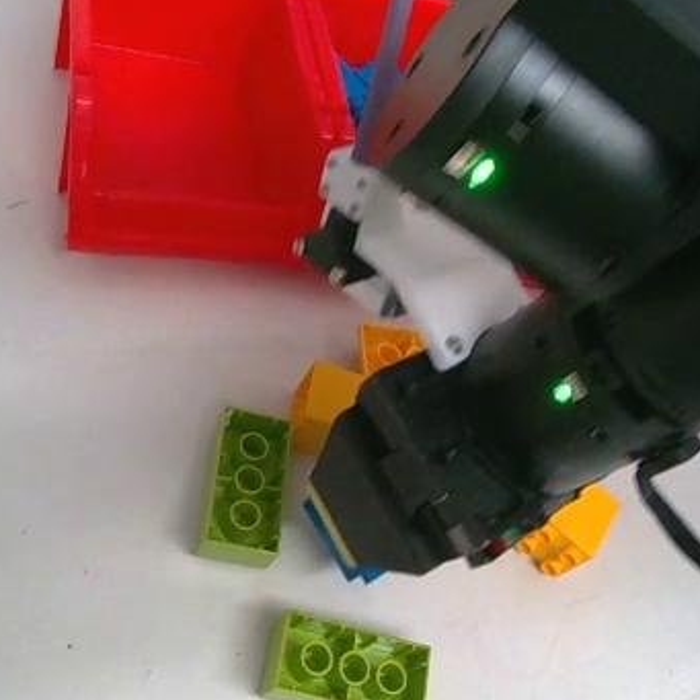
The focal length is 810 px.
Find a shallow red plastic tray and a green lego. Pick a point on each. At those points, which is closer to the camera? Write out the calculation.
Shallow red plastic tray: at (204, 44), depth ~ 47.8 cm
Green lego: at (327, 666), depth ~ 31.3 cm
Depths: 31.3 < 47.8
Closer to the camera: green lego
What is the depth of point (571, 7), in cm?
14.3
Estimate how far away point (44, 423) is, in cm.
34.1
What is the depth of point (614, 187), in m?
0.162
